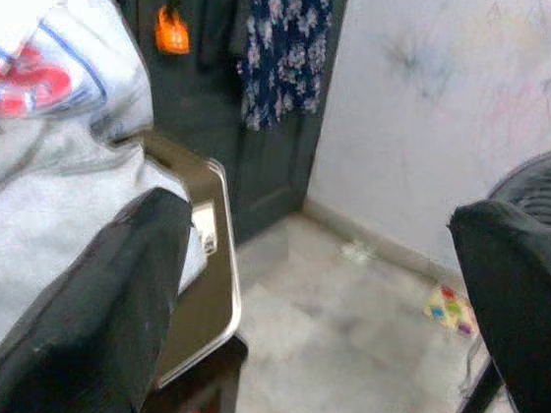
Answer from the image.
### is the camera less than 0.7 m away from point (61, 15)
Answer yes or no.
yes

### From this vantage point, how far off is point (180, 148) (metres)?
That's 0.450 m.

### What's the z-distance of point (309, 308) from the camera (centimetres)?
Somewhere near 120.0 cm.

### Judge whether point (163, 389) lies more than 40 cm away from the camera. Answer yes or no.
yes

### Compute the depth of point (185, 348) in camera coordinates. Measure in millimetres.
That's 437 mm.

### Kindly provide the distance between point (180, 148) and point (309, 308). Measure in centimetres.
I'd say 86.0 cm.

